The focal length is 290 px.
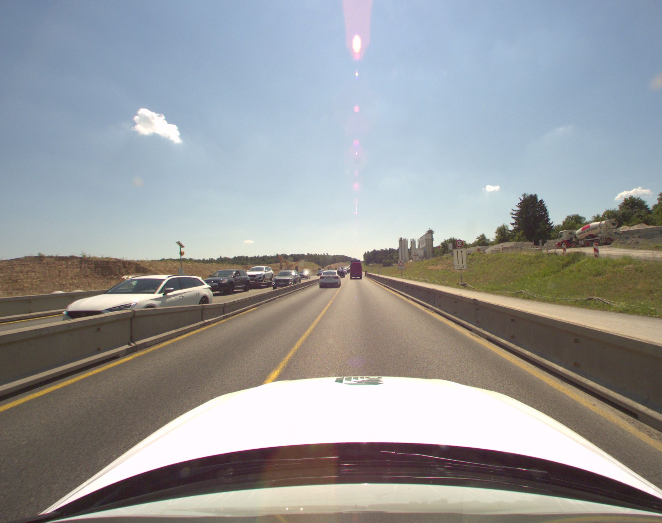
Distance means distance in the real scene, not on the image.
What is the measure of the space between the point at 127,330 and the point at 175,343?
95cm

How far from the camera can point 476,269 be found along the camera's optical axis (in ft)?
109

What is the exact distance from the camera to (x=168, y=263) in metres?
70.3

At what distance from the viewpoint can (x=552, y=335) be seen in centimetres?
393

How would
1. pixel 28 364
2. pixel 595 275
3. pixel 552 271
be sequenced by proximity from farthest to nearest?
1. pixel 552 271
2. pixel 595 275
3. pixel 28 364

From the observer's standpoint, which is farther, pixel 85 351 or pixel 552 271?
pixel 552 271

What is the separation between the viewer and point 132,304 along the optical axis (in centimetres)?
799

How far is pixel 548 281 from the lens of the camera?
1929cm

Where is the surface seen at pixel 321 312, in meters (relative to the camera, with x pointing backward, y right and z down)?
(-10.29, -0.30, 1.81)

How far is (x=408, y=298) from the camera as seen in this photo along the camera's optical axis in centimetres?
1479

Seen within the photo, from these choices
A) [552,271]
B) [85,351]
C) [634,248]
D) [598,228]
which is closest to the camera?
[85,351]

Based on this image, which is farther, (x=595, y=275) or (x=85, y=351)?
(x=595, y=275)

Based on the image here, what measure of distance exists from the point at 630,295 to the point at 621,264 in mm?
5734

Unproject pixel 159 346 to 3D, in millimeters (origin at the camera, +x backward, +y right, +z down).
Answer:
(-6279, -3515, 1749)

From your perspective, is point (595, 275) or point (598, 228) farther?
point (598, 228)

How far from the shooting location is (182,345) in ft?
20.6

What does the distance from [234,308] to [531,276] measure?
22663 mm

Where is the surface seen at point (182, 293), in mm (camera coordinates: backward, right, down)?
(-9467, -4600, 1010)

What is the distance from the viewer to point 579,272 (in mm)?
18320

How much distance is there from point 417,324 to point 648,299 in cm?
1130

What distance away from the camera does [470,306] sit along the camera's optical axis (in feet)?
22.7

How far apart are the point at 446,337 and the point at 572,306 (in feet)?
30.6

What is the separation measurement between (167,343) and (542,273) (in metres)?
24.8
